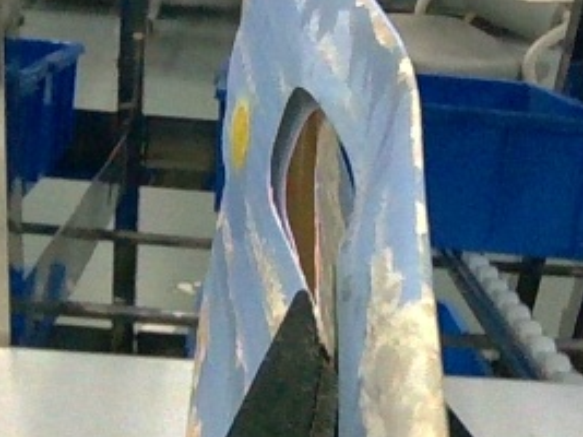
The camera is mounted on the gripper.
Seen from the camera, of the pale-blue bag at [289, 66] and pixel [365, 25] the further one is the pale-blue bag at [289, 66].
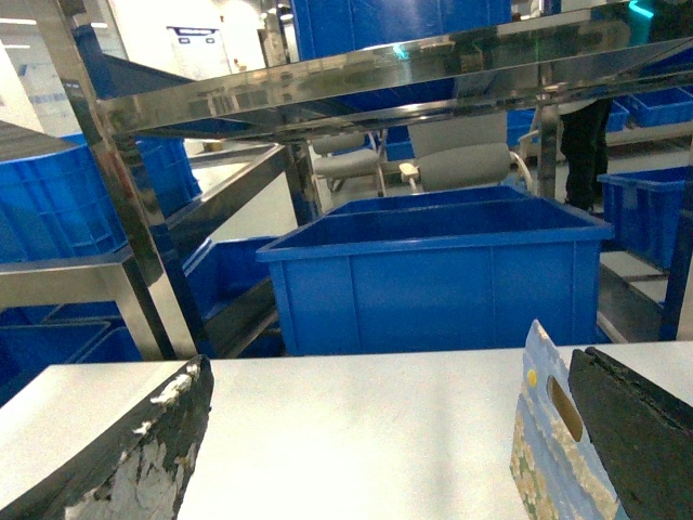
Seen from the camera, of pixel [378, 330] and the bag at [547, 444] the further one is pixel [378, 330].
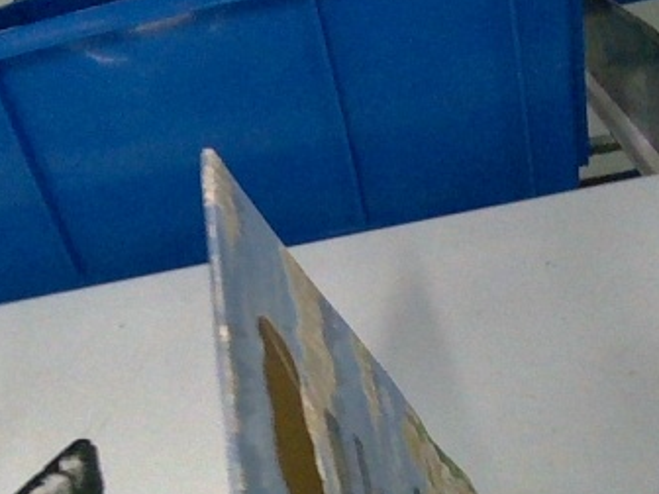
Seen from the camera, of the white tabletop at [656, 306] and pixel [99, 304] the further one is pixel [99, 304].
